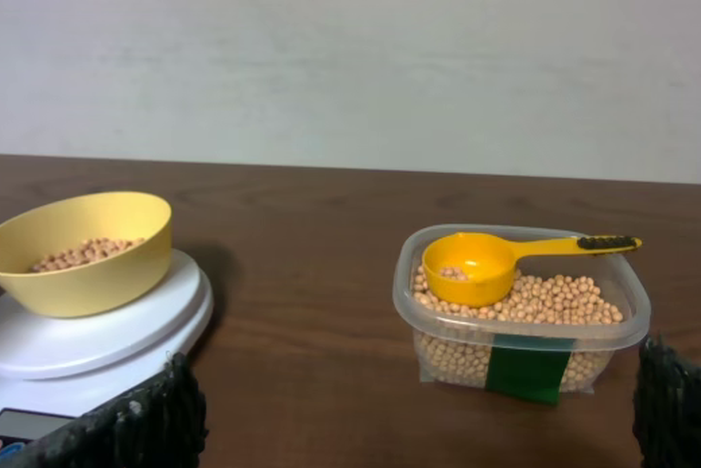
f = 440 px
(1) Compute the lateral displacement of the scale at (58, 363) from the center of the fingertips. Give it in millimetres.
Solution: Something like 213 millimetres to the left.
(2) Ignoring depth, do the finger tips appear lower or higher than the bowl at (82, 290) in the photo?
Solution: In the photo, the finger tips appear lower than the bowl at (82, 290).
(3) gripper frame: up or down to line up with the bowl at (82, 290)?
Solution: To aim directly at the bowl at (82, 290), the end effector must shift, in its own frame, down.
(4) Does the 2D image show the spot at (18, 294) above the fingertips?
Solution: Yes.
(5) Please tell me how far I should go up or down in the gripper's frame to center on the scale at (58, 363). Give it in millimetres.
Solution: The gripper's vertical error to the scale at (58, 363), expressed in its own frame, is 106 millimetres down.
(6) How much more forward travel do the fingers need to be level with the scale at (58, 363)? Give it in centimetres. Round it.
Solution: About 14 centimetres along the axis.
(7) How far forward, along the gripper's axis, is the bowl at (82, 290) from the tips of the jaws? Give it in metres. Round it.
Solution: 0.16 metres from the fingertips.
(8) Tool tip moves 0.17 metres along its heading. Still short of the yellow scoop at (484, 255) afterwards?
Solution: yes
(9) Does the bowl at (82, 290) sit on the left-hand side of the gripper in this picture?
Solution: yes
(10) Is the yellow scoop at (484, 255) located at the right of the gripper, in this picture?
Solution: yes
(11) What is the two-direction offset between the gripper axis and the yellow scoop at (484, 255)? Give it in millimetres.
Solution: The gripper should go 56 millimetres to the right and 73 millimetres down.
